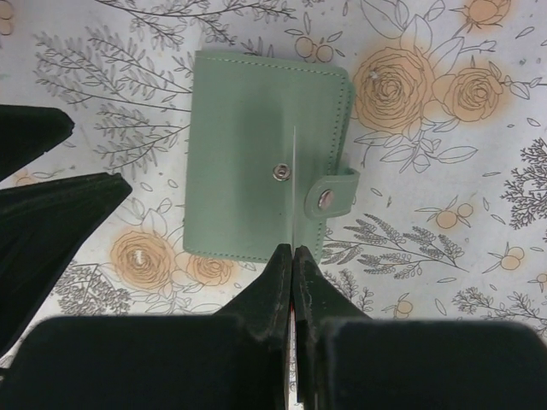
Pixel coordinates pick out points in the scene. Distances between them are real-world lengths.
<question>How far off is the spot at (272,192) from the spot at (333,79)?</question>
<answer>6.2 cm</answer>
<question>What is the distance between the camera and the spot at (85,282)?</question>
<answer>23.7 cm</answer>
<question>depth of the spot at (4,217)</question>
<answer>11.5 cm</answer>
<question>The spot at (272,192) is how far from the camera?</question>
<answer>18.8 cm</answer>
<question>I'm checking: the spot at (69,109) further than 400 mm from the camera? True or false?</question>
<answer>False</answer>
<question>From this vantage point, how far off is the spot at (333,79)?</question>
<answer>17.1 cm</answer>
